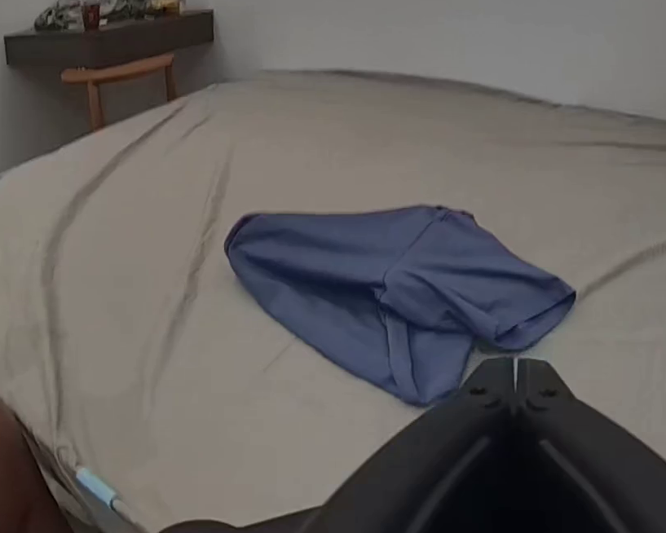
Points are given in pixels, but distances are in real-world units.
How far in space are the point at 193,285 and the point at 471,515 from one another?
0.593 m

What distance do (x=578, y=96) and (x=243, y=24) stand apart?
4.453 ft

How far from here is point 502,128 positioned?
108.4cm

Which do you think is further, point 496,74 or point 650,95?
point 496,74

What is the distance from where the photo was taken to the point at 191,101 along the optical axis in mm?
1419

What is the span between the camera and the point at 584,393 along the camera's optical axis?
415mm

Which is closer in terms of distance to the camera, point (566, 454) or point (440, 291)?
point (566, 454)

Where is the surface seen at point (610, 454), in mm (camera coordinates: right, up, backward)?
(42, -33, -64)

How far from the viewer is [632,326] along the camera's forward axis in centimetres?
47.4

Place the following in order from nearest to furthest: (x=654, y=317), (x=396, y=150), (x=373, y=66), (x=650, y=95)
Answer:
(x=654, y=317) < (x=396, y=150) < (x=650, y=95) < (x=373, y=66)

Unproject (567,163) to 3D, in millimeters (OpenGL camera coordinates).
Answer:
(499, 217, -887)

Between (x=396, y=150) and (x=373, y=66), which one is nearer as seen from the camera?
(x=396, y=150)

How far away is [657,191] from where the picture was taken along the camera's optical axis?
74.5 cm

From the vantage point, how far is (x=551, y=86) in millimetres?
1289

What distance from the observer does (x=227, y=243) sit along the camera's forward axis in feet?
2.060

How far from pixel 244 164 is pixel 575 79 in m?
1.051

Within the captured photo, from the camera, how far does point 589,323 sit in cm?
49.3

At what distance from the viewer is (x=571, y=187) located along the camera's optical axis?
793 mm

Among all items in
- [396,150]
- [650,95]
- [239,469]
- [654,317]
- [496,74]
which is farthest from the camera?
[496,74]

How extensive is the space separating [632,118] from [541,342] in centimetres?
107.6

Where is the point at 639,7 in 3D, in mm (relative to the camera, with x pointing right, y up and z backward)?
(880, 775, -1011)

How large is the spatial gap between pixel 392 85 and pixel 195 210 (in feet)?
3.226

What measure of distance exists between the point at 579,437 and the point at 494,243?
21.95 inches
